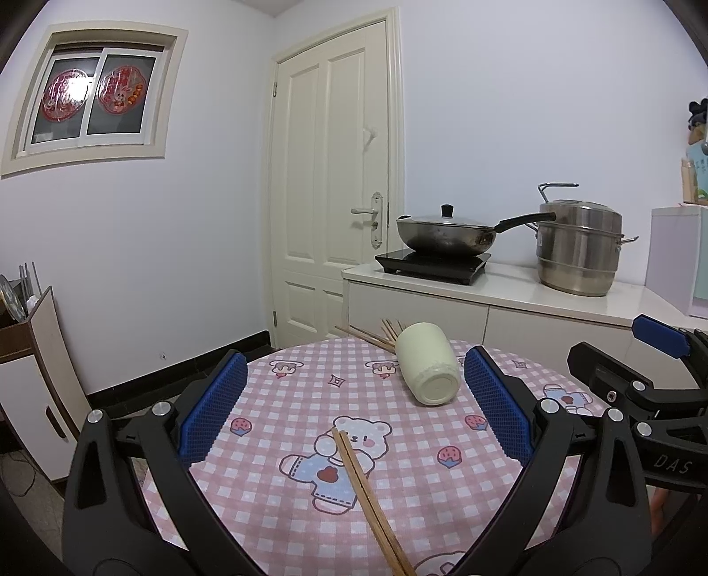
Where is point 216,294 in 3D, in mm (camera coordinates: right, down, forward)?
(-830, 123, 1478)

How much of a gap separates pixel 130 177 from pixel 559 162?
187.0 centimetres

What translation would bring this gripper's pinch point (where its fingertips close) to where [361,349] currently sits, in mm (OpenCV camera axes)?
(10, 95, 328)

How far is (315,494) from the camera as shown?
0.179m

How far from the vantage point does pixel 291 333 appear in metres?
1.701

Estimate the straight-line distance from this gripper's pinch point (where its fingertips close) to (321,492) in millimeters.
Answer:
167

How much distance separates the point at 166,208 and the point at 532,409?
1552 millimetres

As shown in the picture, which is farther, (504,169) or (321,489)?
(504,169)

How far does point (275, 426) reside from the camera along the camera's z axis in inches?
10.36

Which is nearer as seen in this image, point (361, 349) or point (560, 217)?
point (361, 349)

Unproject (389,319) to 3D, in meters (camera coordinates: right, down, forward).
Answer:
(0.085, 0.117, 0.691)

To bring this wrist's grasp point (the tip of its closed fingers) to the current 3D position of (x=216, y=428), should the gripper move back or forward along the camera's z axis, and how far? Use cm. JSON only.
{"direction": "back", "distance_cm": 5.5}

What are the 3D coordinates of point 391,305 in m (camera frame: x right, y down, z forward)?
(0.088, 0.078, 0.680)

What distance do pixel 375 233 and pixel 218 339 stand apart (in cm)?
114.8

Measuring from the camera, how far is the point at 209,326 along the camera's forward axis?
4.797 feet

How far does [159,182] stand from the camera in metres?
1.085

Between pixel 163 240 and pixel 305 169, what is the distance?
2.816 ft

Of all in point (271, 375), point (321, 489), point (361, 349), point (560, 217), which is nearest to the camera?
point (321, 489)

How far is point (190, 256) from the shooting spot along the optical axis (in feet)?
4.293

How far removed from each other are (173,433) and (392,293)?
632 mm

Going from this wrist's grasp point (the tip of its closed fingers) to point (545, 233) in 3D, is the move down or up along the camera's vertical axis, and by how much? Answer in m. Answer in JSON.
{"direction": "up", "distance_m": 0.143}

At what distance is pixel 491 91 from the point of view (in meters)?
0.803

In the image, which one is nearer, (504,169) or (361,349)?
(361,349)

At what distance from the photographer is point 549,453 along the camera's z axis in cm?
4.5

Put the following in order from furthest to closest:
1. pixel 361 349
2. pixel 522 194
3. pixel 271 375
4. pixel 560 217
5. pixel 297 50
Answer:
pixel 297 50, pixel 522 194, pixel 560 217, pixel 361 349, pixel 271 375

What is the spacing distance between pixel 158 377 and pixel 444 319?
59.67 inches

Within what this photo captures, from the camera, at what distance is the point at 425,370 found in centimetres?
29.3
